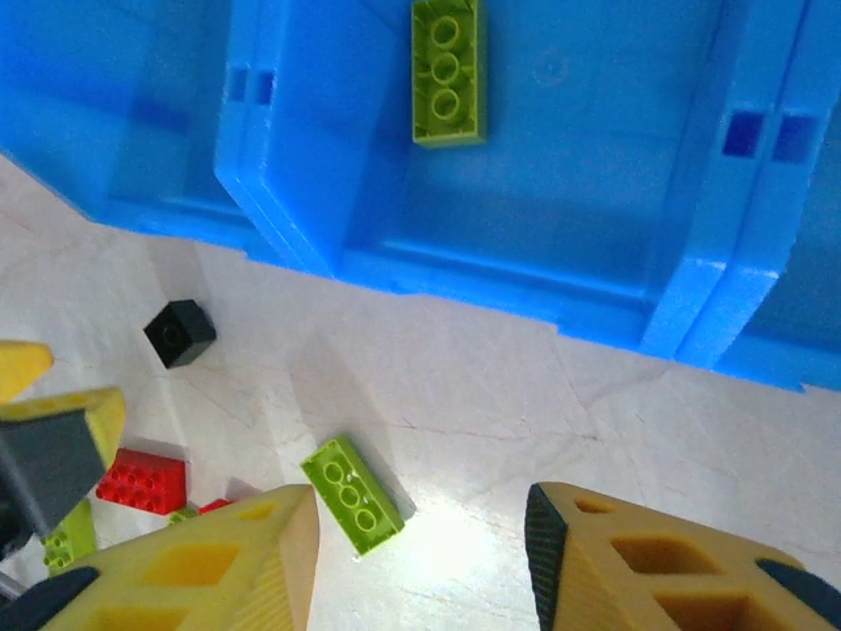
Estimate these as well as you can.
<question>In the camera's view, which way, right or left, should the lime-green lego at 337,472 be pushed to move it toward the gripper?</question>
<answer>right</answer>
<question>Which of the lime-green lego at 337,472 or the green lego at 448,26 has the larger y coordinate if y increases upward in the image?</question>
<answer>the green lego</answer>
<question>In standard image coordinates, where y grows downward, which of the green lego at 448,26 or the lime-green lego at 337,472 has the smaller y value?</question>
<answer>the green lego</answer>
